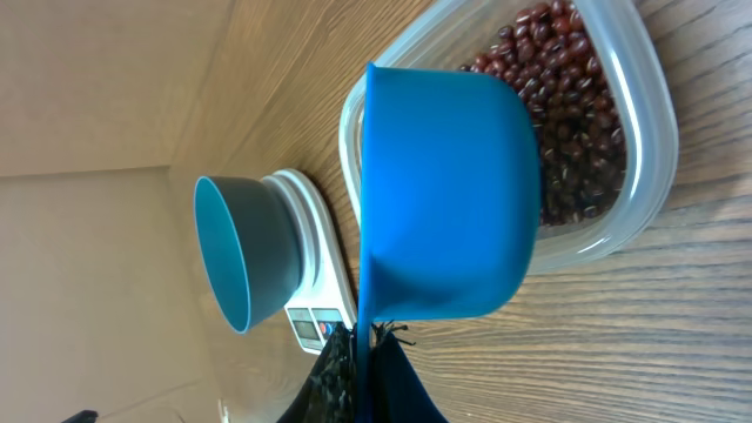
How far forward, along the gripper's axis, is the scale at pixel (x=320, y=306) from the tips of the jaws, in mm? 261 millimetres.
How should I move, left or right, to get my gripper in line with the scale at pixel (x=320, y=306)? Left.
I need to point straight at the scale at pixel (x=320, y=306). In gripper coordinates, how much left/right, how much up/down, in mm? Left by 59 millimetres, then down by 196 millimetres.
